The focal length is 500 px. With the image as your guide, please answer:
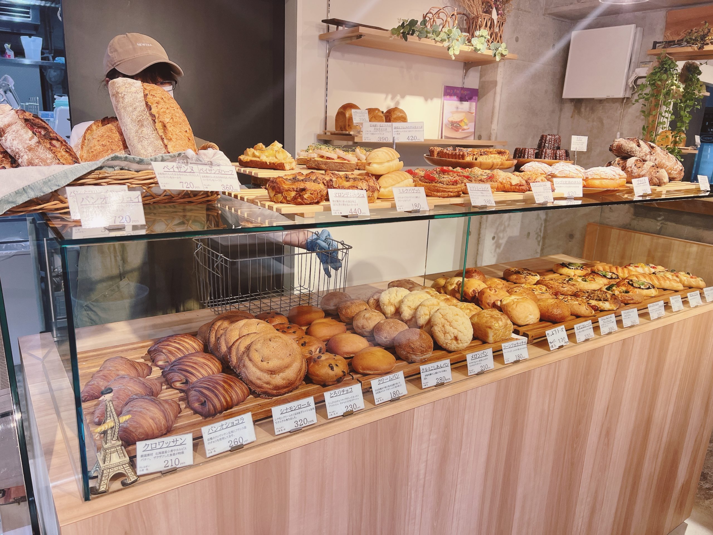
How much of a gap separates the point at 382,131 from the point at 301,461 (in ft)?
4.31

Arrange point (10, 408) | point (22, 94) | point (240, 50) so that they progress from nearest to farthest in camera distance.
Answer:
point (10, 408) → point (22, 94) → point (240, 50)

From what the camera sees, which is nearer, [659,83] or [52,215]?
[52,215]

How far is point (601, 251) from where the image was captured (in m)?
2.30

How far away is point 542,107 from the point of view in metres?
4.77

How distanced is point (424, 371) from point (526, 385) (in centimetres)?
38

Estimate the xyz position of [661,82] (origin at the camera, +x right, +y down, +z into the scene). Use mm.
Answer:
(2113, -1286, 3443)

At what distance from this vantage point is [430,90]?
4133 millimetres

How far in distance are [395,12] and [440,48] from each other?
1.58ft

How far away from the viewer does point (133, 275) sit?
1.05 metres

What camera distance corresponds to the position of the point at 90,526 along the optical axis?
0.83 metres

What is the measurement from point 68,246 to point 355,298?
808 mm

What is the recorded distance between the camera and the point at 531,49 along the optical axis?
455 centimetres

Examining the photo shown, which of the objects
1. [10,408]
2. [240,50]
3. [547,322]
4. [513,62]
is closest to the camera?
[10,408]

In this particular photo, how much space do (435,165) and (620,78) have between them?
10.2ft

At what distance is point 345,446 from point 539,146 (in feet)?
5.66

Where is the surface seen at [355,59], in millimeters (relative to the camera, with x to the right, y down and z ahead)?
(-9, -1515, 3621)

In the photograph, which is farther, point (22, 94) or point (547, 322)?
point (22, 94)

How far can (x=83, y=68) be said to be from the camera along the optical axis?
2828 mm

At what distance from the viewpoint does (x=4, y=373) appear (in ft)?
3.43

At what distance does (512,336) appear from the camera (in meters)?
1.52

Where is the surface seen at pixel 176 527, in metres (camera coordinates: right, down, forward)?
(-0.34, 0.49, 0.94)

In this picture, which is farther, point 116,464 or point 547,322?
point 547,322
